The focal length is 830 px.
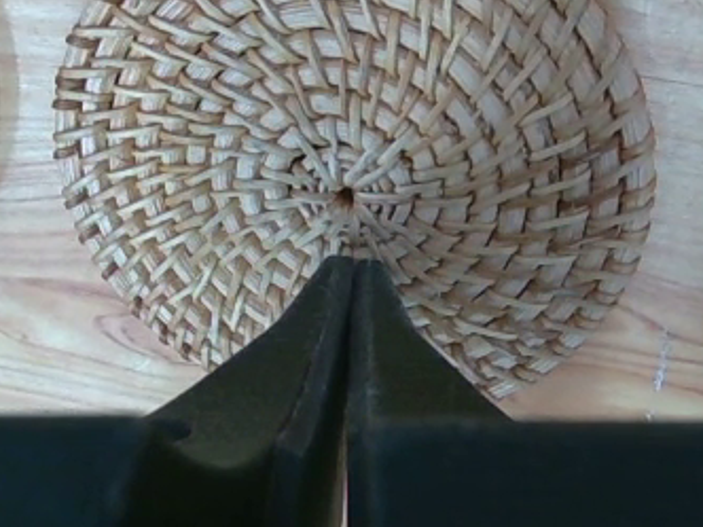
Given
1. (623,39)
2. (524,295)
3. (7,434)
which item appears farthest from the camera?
(524,295)

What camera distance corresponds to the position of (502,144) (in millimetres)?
132

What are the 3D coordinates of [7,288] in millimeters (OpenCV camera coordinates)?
(-73, 5, 179)

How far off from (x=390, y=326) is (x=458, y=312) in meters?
0.043

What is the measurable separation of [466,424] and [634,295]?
0.123 metres

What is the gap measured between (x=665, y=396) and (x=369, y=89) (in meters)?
0.083

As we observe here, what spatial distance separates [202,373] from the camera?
17.9 centimetres

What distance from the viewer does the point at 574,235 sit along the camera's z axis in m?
0.138

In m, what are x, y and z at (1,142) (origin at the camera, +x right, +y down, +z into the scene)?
(-0.068, -0.024, 0.161)

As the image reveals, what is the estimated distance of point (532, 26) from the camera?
122 millimetres

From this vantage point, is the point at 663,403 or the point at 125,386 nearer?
the point at 663,403

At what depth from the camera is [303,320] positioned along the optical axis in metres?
0.112

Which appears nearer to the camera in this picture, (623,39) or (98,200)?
(623,39)

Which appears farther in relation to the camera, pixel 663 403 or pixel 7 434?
pixel 663 403

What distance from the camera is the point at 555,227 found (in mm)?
138

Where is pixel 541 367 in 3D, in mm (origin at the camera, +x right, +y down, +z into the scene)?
(35, 19, 155)

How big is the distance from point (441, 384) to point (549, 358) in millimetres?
68

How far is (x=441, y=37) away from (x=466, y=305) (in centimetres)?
5.0

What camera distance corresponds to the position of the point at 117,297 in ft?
0.570

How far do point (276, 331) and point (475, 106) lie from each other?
0.162ft

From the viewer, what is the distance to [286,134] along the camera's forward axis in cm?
14.1

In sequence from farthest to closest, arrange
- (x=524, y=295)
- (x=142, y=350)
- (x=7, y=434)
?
(x=142, y=350) > (x=524, y=295) > (x=7, y=434)

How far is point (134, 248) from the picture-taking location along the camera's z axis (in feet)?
0.521
